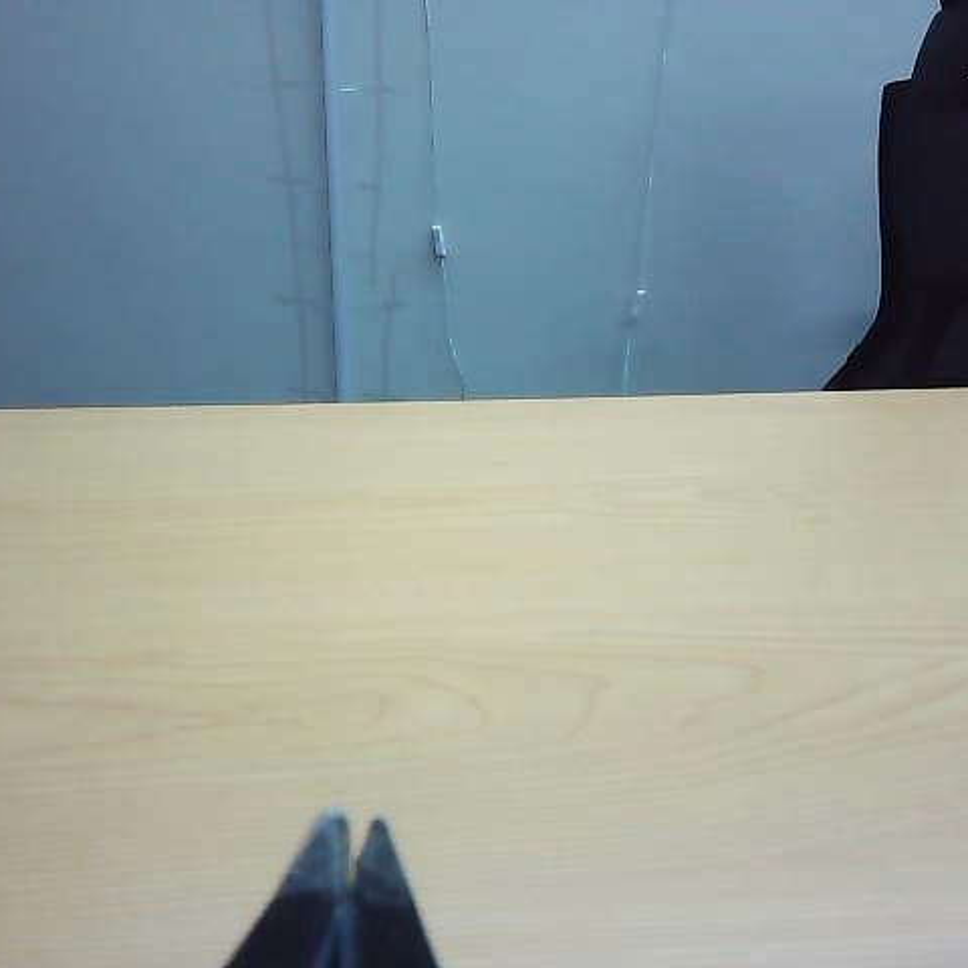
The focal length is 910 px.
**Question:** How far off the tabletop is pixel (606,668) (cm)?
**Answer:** 0.0 cm

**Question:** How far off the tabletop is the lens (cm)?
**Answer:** 24.8 cm

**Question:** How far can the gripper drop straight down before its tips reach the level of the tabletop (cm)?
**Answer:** 17.4 cm

